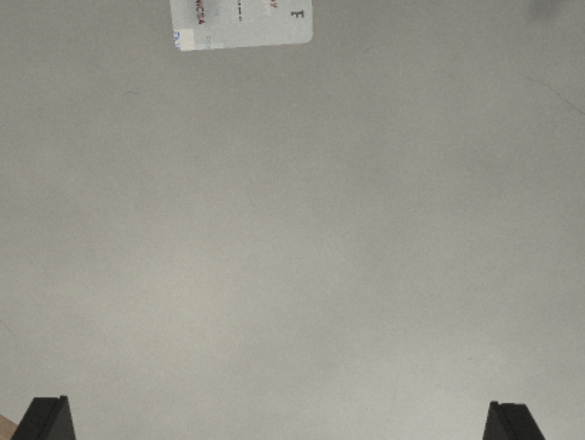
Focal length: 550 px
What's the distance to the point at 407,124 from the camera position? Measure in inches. Roughly 9.0 in from the viewpoint.
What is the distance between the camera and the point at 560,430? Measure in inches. Around 11.8 in.
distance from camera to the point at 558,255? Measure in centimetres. It's about 25.6 cm away.
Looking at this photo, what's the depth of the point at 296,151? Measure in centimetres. It's 23.3 cm away.
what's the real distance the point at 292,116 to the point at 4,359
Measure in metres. Straight line: 0.192 m.
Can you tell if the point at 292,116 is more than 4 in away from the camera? Yep
